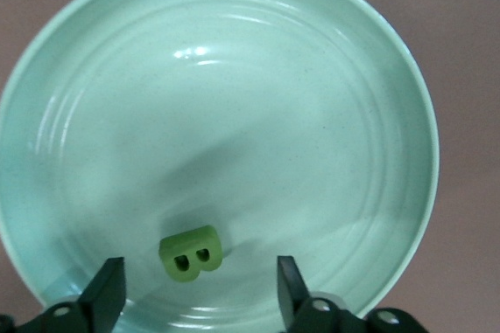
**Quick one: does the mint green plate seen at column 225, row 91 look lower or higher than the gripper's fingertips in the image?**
higher

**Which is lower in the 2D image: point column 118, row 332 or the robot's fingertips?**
point column 118, row 332

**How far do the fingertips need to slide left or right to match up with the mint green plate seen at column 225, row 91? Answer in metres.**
right by 0.012 metres

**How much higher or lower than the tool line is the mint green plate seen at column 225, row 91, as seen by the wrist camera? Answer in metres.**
up by 0.085 metres

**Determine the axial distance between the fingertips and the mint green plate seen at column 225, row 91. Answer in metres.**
approx. 0.005 metres

